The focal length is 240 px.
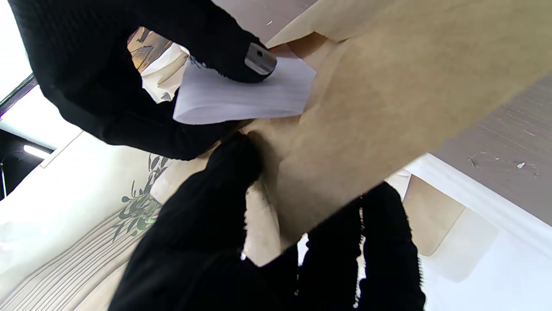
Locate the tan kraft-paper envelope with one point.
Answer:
(387,99)

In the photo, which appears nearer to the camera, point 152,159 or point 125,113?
point 125,113

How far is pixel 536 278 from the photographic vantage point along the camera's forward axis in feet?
1.051

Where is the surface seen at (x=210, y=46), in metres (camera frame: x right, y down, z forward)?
(-0.026, -0.052, 0.108)

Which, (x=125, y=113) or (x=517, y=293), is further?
(x=517, y=293)

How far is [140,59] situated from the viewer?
82.40 inches

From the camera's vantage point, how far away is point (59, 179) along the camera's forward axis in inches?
35.09

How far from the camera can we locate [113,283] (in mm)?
531

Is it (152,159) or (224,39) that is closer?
(224,39)

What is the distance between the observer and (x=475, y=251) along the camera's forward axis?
0.353 m

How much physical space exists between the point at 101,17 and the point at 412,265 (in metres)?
0.164

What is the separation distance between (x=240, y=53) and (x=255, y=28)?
0.590 meters

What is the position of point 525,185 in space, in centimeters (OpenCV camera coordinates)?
(37.2, 3.7, 33.3)

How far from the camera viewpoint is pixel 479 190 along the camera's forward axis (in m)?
0.395

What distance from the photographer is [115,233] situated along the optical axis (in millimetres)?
633

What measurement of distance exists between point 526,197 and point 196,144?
1.575ft

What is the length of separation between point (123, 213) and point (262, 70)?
72.4 cm

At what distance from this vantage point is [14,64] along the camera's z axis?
2006mm
